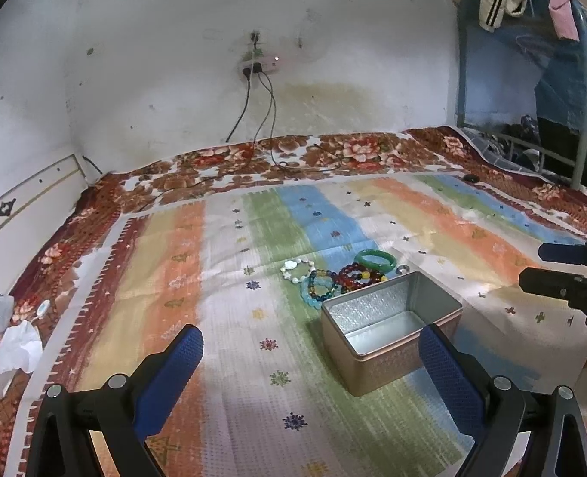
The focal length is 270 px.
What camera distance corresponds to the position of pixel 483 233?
0.517 m

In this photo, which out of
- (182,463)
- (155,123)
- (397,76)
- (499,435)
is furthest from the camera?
(397,76)

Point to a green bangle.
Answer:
(376, 260)

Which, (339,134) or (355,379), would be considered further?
(339,134)

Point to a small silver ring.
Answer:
(402,269)

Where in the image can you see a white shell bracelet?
(298, 269)

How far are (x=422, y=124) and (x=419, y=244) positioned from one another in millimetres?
1138

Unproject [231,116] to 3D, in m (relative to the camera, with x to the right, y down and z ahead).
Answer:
(-0.293, -0.565, 1.110)

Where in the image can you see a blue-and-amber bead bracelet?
[322,283]

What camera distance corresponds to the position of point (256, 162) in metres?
1.059

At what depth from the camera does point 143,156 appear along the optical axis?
109.2 centimetres

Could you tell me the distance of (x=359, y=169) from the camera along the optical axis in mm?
992

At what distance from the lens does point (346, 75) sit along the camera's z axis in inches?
43.53

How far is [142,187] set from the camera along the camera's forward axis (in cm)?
91.3

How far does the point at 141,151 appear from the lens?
107.7cm

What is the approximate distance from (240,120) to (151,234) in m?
0.749

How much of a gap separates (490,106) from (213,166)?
177.4cm

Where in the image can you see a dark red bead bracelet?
[356,275]

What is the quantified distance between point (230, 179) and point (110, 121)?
0.746 meters

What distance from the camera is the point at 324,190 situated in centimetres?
79.4

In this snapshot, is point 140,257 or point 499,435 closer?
point 499,435

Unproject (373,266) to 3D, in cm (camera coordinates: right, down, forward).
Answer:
(14.0, 4.8, 44.3)
